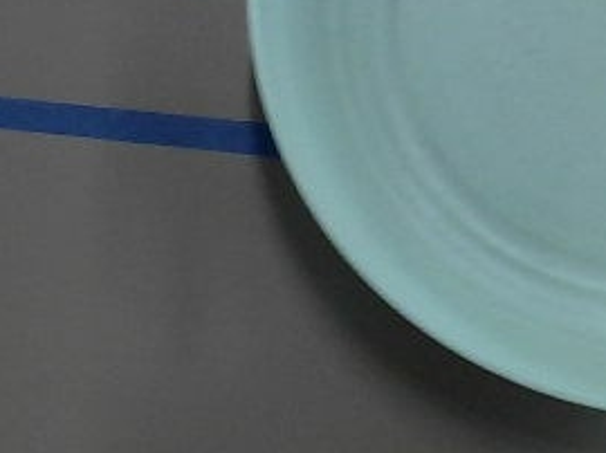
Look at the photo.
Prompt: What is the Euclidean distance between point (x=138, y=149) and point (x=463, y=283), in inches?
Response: 4 inches

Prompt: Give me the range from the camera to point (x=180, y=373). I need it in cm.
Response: 32 centimetres

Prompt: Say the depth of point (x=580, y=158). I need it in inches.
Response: 12 inches

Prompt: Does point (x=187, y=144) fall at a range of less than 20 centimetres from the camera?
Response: nope

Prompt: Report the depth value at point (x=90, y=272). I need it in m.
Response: 0.33 metres

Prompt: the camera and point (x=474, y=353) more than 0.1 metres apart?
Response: yep

